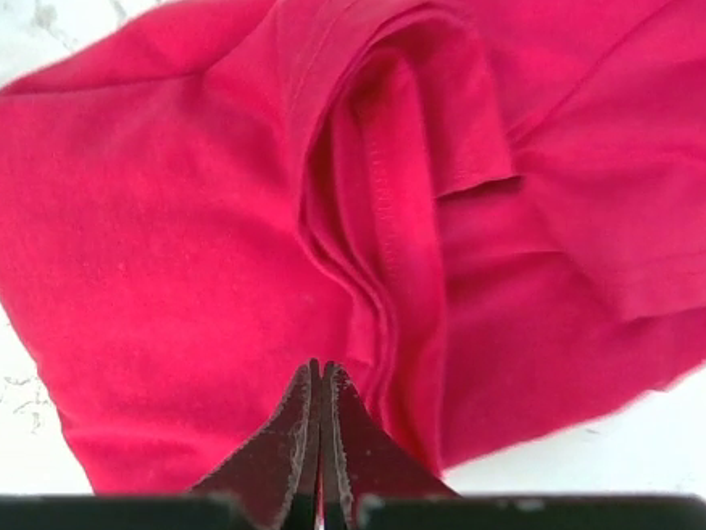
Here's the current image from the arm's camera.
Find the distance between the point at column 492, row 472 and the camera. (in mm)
The z-distance from the camera to the point at column 492, row 472 is 259mm.
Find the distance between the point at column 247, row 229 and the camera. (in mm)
The z-distance from the camera to the point at column 247, row 229 is 212mm.
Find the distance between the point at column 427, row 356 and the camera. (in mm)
The z-distance from the camera to the point at column 427, row 356 is 216mm.
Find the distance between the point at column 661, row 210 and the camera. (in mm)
The z-distance from the camera to the point at column 661, row 210 is 222mm.
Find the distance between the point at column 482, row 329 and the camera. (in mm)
The z-distance from the camera to the point at column 482, row 329 is 235mm.
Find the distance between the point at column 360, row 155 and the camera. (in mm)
The z-distance from the camera to the point at column 360, row 155 is 211mm.
